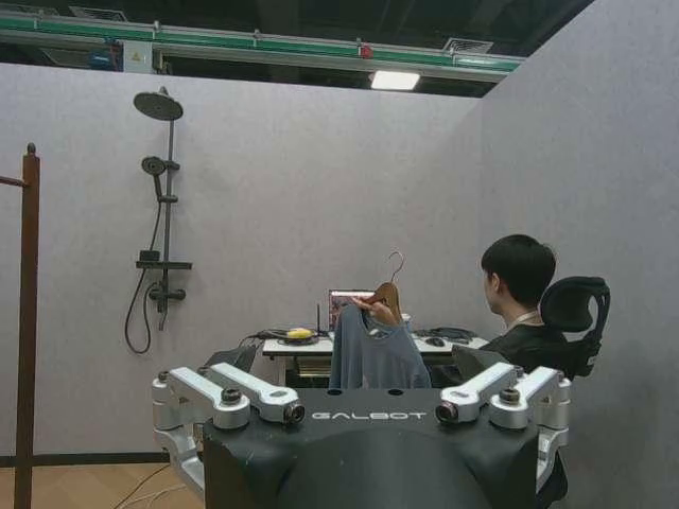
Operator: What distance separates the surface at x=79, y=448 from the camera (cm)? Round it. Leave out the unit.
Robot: 228
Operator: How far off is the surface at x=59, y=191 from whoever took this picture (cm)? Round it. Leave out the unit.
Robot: 229
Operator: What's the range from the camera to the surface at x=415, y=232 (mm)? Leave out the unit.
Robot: 2511
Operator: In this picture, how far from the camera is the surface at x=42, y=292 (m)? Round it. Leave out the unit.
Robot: 2.27
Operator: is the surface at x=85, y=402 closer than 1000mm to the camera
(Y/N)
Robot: N.
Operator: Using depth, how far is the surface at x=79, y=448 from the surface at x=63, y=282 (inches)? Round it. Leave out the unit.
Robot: 36
